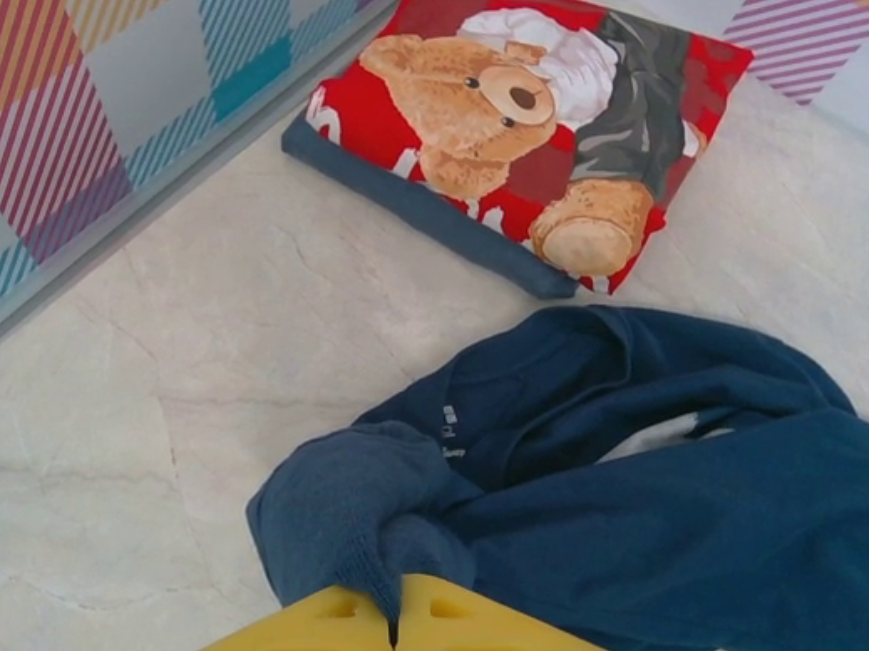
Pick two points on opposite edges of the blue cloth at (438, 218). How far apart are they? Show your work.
Real size ≈ 20.5 cm
Edges: (286, 129), (569, 295)
Size in the image = sqrt((569 - 286)^2 + (295 - 129)^2) = 328 px
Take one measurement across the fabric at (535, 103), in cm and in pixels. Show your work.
Real size ≈ 20.8 cm
Edges: (386, 29), (684, 178)
Size in the image = sqrt((684 - 386)^2 + (178 - 29)^2) = 333 px
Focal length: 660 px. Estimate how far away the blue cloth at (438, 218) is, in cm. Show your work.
Distance = focal length * real size / size in the image = 660 * 20.5 / 328 = 41.2 cm
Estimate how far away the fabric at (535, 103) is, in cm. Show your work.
Distance = focal length * real size / size in the image = 660 * 20.8 / 333 = 41.2 cm
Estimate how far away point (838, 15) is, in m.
0.469
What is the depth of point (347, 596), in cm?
8.3
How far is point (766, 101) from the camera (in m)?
0.519
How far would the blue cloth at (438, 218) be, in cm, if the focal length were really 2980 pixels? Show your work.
Distance = focal length * real size / size in the image = 2980 * 20.5 / 328 = 186.2 cm
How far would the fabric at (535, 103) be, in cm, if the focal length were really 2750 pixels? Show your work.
Distance = focal length * real size / size in the image = 2750 * 20.8 / 333 = 171.8 cm
